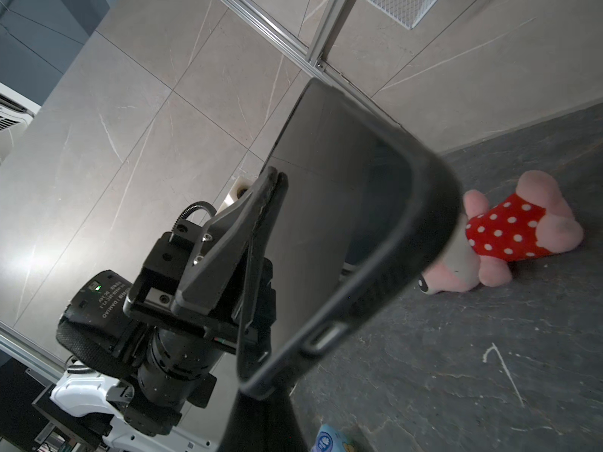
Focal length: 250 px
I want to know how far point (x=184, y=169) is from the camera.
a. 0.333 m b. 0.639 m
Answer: b
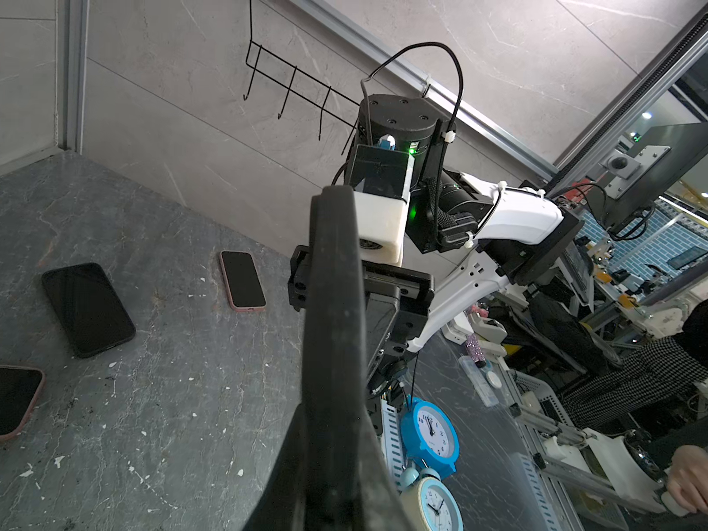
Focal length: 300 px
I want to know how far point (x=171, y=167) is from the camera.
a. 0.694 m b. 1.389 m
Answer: a
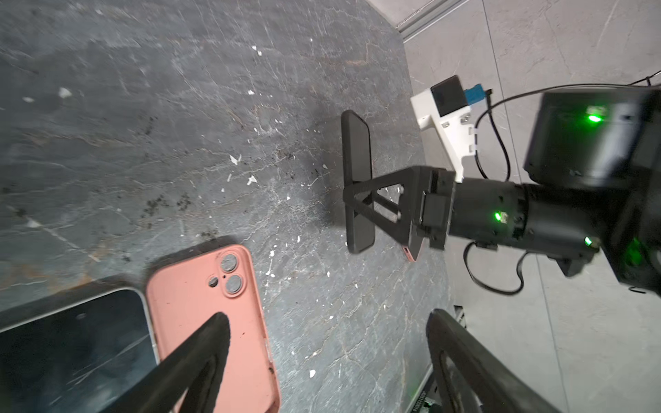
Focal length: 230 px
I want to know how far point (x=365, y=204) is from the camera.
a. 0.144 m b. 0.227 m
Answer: b
